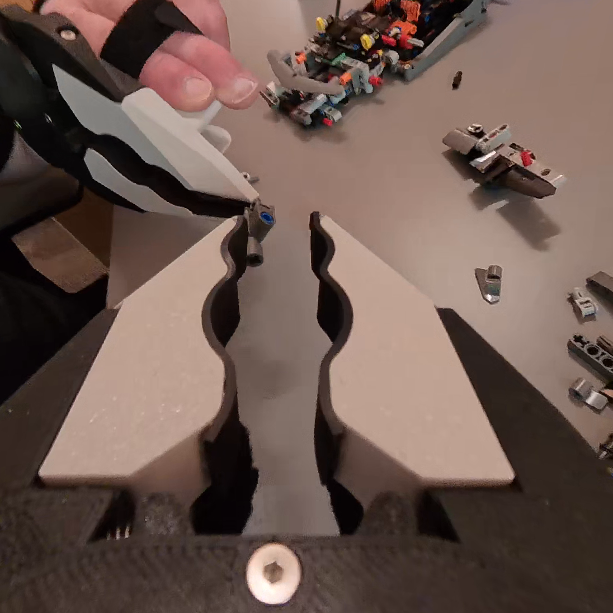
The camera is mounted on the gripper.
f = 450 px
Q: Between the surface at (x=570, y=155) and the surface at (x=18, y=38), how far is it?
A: 32.9 cm.
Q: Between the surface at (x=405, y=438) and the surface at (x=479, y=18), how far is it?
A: 45.2 cm.
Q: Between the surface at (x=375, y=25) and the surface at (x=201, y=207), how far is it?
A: 29.6 cm.
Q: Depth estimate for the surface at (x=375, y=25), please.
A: 37.5 cm.
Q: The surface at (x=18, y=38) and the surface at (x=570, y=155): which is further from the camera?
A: The surface at (x=570, y=155).
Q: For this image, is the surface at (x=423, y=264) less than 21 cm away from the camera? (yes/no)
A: No.
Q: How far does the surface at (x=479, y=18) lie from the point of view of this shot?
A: 39.4 cm.
